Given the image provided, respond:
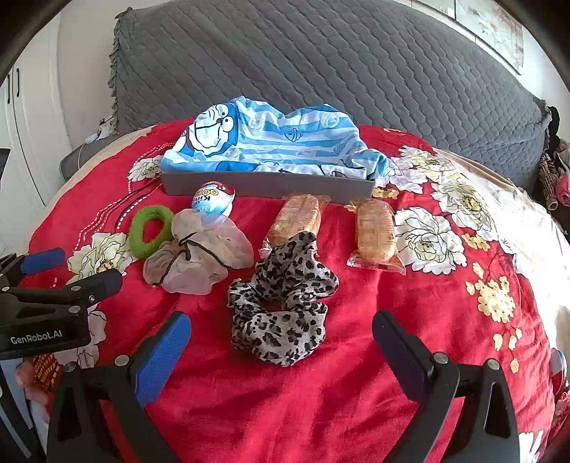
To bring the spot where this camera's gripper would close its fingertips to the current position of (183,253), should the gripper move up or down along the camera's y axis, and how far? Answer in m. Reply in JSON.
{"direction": "up", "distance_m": 0.033}

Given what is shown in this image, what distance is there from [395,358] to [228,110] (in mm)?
471

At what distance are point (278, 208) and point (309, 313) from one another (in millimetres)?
155

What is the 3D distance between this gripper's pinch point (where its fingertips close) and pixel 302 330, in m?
0.02

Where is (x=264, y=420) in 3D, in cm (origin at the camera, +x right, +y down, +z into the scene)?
(-1.2, 10.8, 10.6)

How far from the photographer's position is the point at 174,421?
0.322 feet

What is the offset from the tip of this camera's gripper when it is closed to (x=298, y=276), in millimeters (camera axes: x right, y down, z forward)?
(9, -18, 17)

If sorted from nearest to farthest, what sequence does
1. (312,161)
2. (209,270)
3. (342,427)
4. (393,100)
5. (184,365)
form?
(342,427) < (184,365) < (209,270) < (312,161) < (393,100)

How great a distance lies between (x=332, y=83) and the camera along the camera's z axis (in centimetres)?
52.1

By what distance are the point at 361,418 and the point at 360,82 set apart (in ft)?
2.54

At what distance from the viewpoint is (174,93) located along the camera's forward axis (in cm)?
53.6

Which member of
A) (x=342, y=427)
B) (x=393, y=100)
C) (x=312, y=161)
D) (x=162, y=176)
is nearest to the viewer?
(x=342, y=427)

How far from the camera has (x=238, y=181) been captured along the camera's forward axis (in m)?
0.27

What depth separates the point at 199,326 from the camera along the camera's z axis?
0.16 metres

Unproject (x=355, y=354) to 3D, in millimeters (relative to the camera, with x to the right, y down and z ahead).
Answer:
(53, 78, 143)

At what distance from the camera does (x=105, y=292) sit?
0.11 m

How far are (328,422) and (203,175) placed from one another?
299 millimetres

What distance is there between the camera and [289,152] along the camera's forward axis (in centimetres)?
37.3

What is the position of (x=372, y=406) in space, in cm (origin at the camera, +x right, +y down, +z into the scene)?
(6.2, 10.9, 11.3)

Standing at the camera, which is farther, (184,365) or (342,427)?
(184,365)

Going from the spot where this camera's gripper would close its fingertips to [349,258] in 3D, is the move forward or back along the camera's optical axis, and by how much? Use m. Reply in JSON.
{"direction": "forward", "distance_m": 0.063}

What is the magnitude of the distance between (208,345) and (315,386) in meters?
0.08

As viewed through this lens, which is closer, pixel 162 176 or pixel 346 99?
pixel 162 176

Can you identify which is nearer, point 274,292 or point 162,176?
point 274,292

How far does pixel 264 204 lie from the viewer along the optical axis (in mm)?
267

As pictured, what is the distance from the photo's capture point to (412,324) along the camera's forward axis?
0.491 ft

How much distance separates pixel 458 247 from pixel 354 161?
0.17 meters
